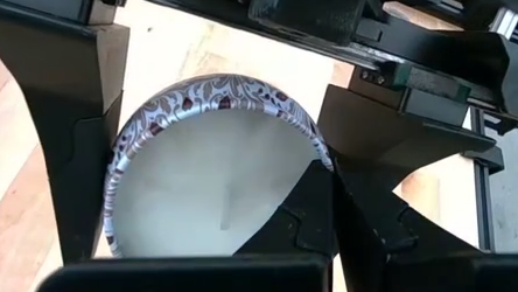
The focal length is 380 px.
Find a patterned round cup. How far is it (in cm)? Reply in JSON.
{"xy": [219, 143], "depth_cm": 9.6}
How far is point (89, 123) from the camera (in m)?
0.086
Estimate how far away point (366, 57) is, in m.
0.108
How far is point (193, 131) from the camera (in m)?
0.093
